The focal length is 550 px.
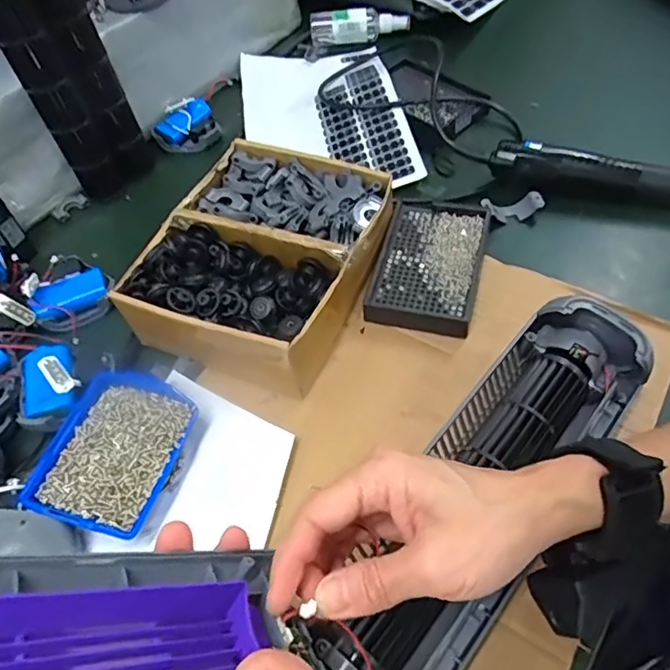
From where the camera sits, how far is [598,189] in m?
0.53

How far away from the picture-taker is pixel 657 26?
72.8 cm

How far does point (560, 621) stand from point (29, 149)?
24.32 inches

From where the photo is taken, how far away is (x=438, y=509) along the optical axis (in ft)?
0.79

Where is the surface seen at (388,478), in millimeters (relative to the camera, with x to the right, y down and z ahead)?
(24, 64, 247)

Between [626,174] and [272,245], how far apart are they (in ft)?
1.10

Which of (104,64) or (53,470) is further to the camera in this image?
(104,64)

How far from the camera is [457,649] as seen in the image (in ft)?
0.96

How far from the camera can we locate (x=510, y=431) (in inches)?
14.21

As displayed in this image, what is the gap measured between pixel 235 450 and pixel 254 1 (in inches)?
23.51

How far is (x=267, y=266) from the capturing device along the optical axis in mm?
470

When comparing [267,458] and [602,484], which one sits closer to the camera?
[602,484]

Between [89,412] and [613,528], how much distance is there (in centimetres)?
35.0

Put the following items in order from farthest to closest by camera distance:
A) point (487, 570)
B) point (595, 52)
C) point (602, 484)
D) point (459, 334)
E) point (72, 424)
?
point (595, 52)
point (459, 334)
point (72, 424)
point (602, 484)
point (487, 570)

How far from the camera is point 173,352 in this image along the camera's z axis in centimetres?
47.6

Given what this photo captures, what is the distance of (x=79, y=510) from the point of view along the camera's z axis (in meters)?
0.37

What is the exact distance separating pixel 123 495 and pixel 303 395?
0.15m

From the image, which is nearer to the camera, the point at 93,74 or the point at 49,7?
the point at 49,7

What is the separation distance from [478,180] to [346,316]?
0.688 ft

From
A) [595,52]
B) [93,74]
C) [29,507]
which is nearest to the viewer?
[29,507]

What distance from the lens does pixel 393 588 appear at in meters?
0.24

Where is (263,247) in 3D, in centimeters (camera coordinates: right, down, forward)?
(-6.1, -7.4, 47.0)

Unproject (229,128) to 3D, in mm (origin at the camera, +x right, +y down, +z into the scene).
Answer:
(-126, -246, 661)
